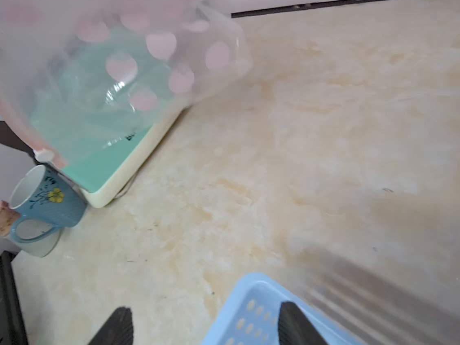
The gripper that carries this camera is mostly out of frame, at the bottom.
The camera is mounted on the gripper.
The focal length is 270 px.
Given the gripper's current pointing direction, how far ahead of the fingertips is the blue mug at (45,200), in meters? Roughly 0.319 m.
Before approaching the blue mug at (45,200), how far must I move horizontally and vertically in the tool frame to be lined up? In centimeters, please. 26.9 cm left, 16.5 cm down.
